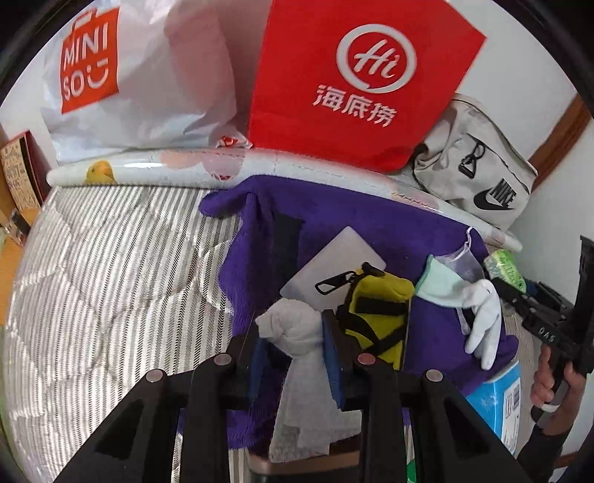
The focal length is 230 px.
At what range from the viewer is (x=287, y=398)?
0.335 ft

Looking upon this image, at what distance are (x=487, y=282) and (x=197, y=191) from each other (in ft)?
1.030

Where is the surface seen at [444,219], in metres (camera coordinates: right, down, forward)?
(0.197, -0.050, 0.247)

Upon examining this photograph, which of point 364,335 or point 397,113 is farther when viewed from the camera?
point 397,113

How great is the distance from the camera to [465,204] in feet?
0.934

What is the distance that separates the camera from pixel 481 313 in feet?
0.583

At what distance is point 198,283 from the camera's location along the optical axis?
0.570 ft

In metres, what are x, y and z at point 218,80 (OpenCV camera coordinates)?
(-0.076, -0.178, 0.168)

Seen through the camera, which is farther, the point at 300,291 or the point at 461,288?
the point at 461,288

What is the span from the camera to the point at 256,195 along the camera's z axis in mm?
182

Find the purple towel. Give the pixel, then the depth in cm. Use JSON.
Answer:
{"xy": [334, 219], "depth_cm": 22.1}

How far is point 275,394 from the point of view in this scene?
0.412 feet

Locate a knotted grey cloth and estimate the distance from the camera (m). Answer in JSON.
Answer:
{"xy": [297, 334], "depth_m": 0.109}

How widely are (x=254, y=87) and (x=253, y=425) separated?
290 millimetres

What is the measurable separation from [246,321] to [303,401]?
59mm

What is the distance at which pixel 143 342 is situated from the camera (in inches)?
5.52

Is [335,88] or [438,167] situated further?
[438,167]

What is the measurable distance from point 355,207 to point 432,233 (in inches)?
4.58

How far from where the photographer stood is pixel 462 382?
161mm
